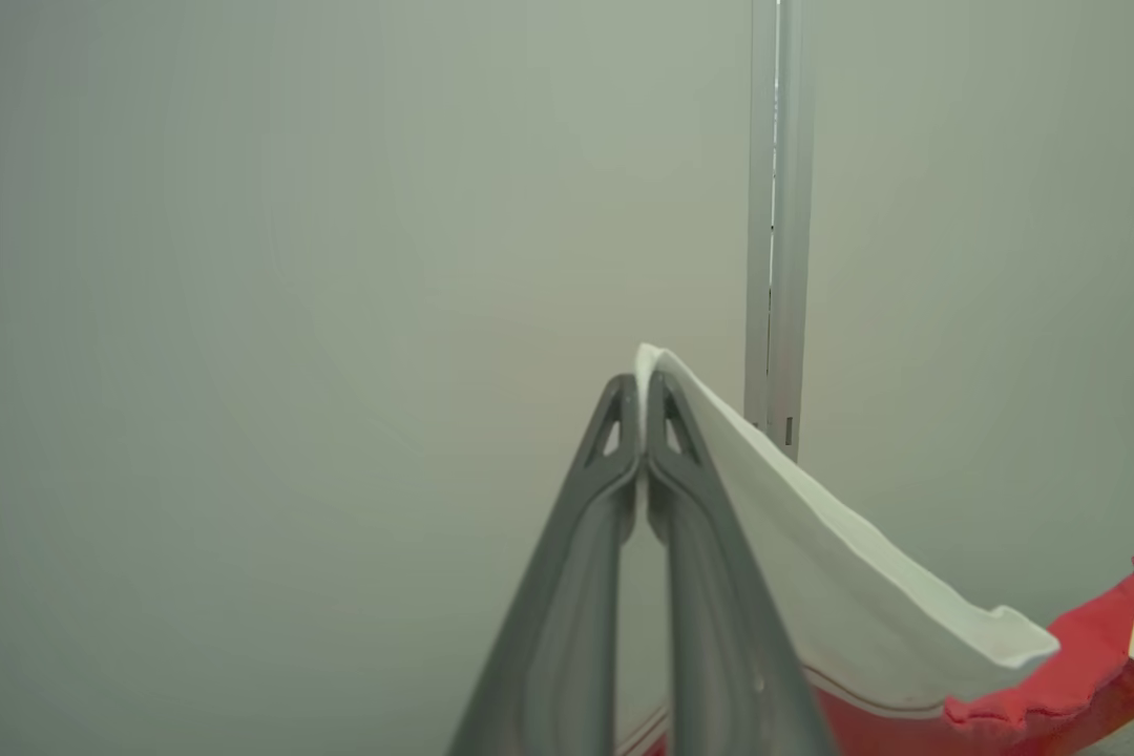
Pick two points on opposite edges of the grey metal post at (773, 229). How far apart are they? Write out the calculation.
Actual span ~ 6.7 cm
Edges: (749, 229), (809, 230)
Span in pixels = sqrt((809 - 749)**2 + (230 - 229)**2) = 60 px
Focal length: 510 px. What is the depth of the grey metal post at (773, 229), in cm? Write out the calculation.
Distance from the camera = focal length * actual span / span in pixels = 510 * 6.7 / 60 = 57.0 cm
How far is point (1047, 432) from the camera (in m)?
0.71
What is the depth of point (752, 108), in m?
0.52
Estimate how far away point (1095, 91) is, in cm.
59.7
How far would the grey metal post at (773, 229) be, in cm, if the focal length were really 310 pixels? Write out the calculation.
Distance from the camera = focal length * actual span / span in pixels = 310 * 6.7 / 60 = 34.6 cm
